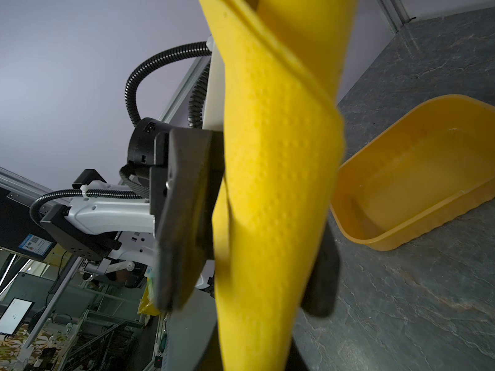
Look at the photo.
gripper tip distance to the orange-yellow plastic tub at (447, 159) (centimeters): 41
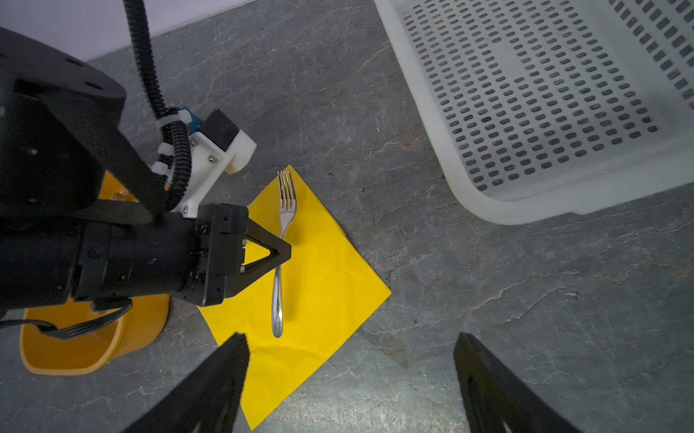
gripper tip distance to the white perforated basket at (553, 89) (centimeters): 32
